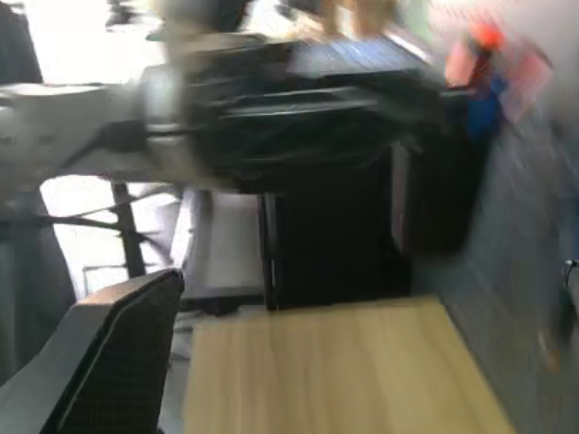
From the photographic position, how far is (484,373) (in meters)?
0.508

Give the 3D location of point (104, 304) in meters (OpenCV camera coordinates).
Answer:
(-0.027, 0.013, 0.083)

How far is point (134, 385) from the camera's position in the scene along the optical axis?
0.271 ft

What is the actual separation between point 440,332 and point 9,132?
45.7 cm

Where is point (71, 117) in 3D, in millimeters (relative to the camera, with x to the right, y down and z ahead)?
(-102, -47, 271)

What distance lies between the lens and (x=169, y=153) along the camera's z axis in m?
0.241

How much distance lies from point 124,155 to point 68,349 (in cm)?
20.7

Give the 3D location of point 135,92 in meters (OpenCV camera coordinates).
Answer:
(-0.069, -0.056, 0.260)

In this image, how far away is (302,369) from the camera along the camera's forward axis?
1.795ft

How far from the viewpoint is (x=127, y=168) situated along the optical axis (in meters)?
0.272

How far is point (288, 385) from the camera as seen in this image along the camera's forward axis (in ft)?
1.728

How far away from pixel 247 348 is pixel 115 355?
517mm

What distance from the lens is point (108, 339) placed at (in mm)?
76

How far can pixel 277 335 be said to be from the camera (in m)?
0.598

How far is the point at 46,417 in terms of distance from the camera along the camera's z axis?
0.208 ft
